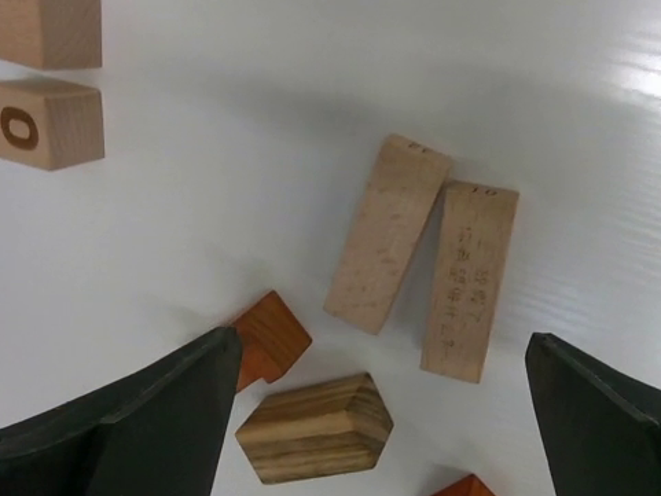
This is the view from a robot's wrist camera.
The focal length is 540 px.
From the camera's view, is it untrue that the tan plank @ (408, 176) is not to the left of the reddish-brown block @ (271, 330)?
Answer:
no
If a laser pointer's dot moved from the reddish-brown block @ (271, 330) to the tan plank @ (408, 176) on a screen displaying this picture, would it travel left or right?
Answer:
right
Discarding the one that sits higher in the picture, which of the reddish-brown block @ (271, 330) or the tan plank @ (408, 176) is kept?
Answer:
the reddish-brown block
